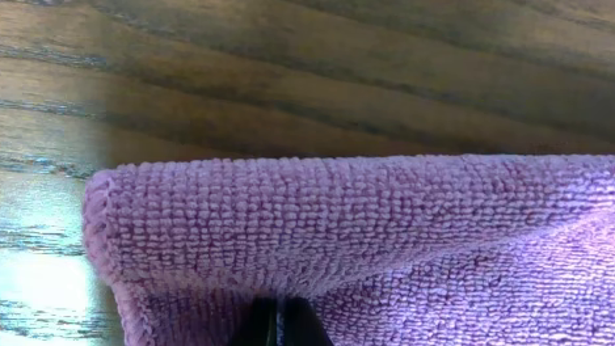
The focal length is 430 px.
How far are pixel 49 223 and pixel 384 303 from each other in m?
0.073

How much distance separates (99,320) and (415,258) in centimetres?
6.9

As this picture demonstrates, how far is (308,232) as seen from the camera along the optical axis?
0.078m

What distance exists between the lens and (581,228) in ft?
0.317

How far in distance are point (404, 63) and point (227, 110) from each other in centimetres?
3.9

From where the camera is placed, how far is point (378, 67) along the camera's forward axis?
0.091 metres

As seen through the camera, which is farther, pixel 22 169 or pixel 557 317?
pixel 557 317

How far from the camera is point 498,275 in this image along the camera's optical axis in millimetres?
98

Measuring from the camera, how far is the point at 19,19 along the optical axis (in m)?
0.074

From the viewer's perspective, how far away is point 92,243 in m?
0.074

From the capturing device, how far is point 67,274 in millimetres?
86

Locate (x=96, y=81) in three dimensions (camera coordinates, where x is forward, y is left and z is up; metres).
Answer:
(0.079, 0.041, 0.018)

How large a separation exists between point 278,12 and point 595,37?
7.4cm

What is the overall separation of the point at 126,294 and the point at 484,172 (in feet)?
0.242

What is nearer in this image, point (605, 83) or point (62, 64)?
point (62, 64)

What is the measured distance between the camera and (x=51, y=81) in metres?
0.077

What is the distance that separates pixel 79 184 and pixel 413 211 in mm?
66

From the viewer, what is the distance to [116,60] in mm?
79

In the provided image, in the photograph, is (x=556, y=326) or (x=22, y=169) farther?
(x=556, y=326)

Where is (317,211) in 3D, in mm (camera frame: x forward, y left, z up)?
(78, -2, -7)

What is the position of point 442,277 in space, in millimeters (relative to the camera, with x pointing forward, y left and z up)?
(96, -29, -23)
